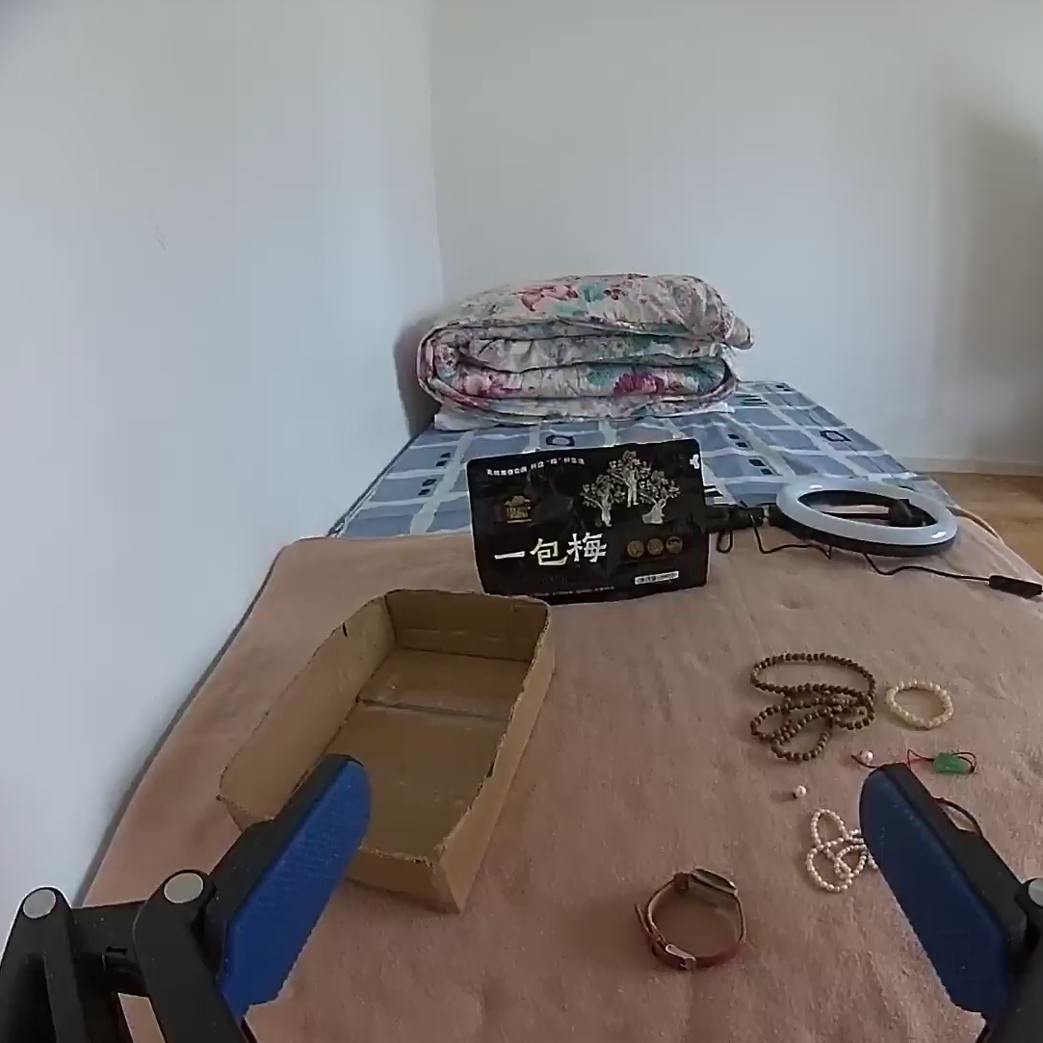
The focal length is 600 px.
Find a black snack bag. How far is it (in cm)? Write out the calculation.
Location: (571, 524)
Endpoints: (473, 533), (706, 514)
Apparent size = sqrt((706 - 473)**2 + (533 - 514)**2) = 234 px
Physical size ~ 23.6 cm
Distance = focal length * physical size / apparent size = 600 * 23.6 / 234 = 60.5 cm
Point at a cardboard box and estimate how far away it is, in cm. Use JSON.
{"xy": [427, 689], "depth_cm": 48.0}
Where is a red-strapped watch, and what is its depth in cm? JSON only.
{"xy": [700, 885], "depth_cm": 30.7}
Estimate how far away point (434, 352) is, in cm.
116.8
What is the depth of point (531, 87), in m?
1.24
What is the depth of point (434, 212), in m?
1.40
